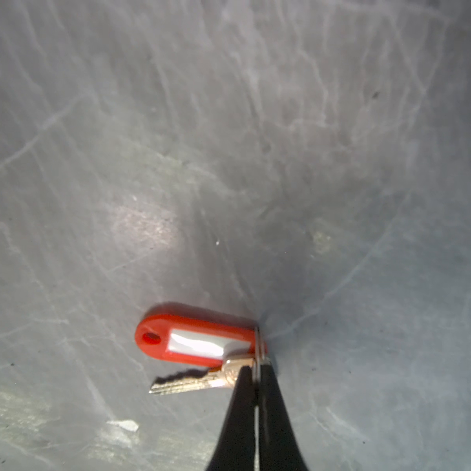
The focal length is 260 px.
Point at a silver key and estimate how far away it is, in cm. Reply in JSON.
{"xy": [222, 376], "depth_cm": 10.7}
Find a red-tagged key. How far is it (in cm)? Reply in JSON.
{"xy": [180, 339], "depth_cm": 9.7}
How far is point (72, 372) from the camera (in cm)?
10.6
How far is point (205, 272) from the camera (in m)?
0.09
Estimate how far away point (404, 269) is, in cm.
9.4
